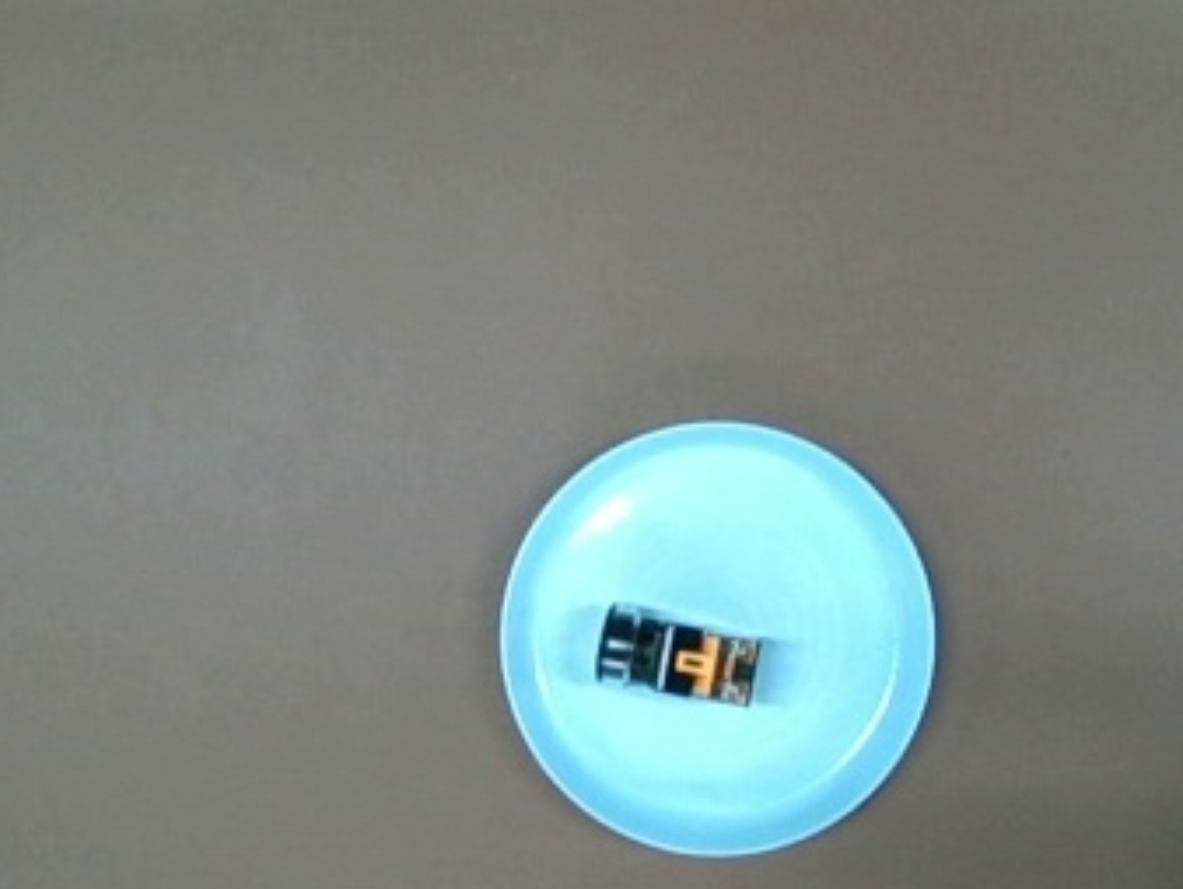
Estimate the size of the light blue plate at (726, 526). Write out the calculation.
True size ≈ 18.6 cm
Edge pixels: (717, 425), (717, 855)
Size in pixels = 855 - 425 = 430 px
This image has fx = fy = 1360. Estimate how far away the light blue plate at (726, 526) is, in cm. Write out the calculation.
Distance from the camera = focal length · true size / size in pixels = 1360 · 18.6 / 430 = 58.8 cm
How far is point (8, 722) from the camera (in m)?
0.616
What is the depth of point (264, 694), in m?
0.611
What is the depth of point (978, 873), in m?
0.595
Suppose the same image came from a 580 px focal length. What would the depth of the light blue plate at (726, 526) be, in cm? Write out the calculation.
Distance from the camera = focal length · true size / size in pixels = 580 · 18.6 / 430 = 25.1 cm
